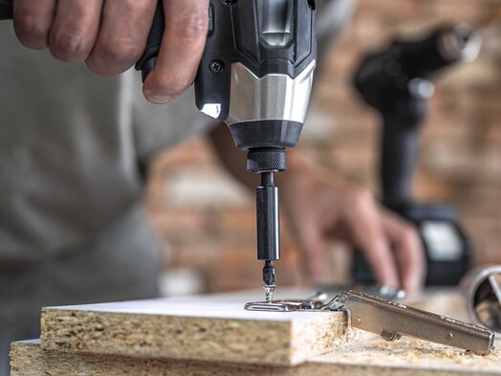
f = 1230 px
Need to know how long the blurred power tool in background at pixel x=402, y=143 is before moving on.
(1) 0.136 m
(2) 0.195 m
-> (2) 0.195 m
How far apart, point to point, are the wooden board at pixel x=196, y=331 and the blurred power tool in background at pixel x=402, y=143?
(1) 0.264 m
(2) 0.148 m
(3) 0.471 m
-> (3) 0.471 m
